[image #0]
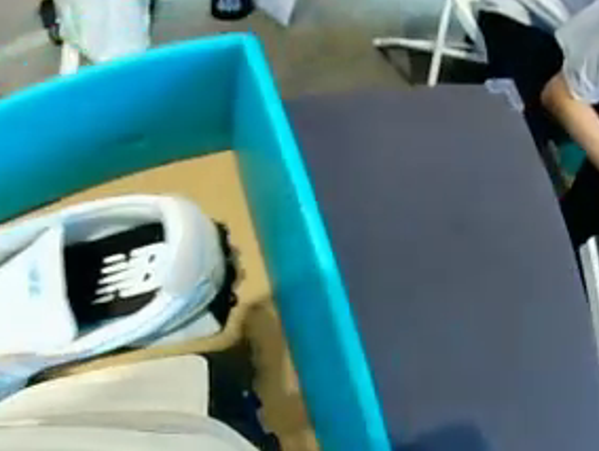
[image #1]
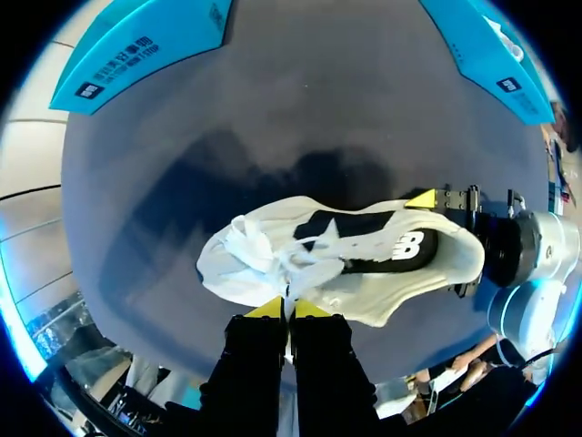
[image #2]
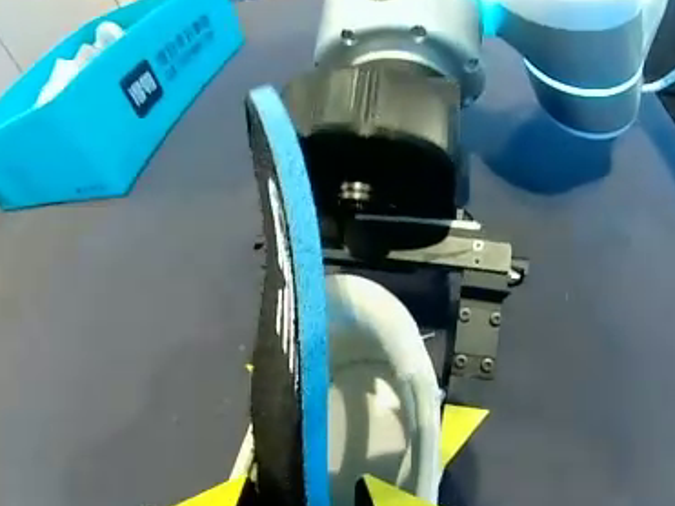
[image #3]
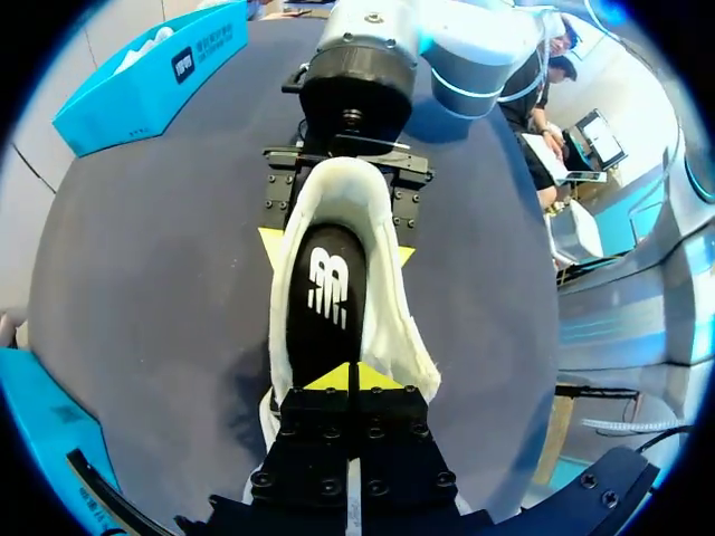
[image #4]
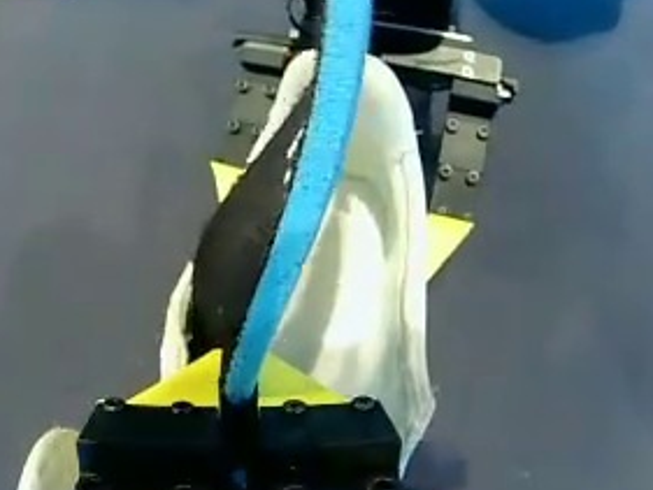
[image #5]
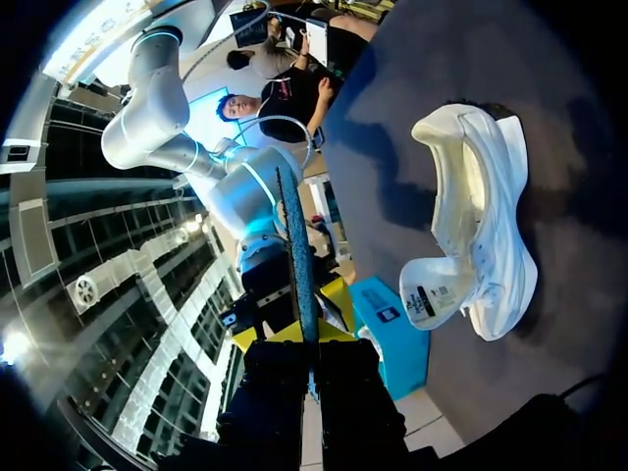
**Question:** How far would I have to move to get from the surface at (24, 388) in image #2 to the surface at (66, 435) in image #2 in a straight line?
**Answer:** 3.2 in.

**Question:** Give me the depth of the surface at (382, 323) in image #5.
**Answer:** 19.6 in.

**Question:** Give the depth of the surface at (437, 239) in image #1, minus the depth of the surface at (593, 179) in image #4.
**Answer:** -4.2 in.

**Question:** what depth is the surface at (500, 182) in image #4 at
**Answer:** 10.8 in.

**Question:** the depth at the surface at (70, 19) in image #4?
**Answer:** 12.7 in.

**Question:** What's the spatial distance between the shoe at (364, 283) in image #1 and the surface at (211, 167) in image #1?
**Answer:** 8.6 in.

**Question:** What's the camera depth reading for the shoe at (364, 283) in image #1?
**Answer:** 7.0 in.

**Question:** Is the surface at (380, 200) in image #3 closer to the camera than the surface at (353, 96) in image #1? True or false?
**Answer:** True.

